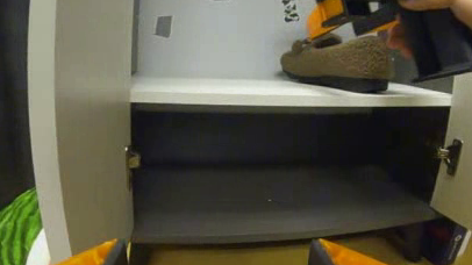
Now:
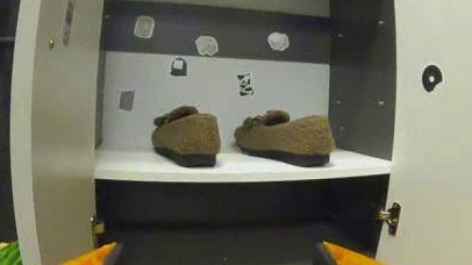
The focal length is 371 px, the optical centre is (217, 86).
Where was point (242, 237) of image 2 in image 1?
[288, 177]
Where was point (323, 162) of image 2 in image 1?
[381, 88]
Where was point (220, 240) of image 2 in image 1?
[264, 179]
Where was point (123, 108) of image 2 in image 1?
[160, 34]
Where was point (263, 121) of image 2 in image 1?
[313, 44]
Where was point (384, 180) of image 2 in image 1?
[443, 114]
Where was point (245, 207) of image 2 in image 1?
[292, 141]
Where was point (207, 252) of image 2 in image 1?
[251, 192]
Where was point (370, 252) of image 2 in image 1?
[424, 197]
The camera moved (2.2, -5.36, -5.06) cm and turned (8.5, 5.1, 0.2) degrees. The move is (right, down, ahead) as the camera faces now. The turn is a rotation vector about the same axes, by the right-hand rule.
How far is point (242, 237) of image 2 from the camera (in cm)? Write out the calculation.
In image 1: (288, 177)
Lens distortion: too large to triangulate
Depth by eye: about 64.7 cm
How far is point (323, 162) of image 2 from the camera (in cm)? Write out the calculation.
In image 1: (381, 88)
Lens distortion: too large to triangulate
Depth by eye: about 54.7 cm
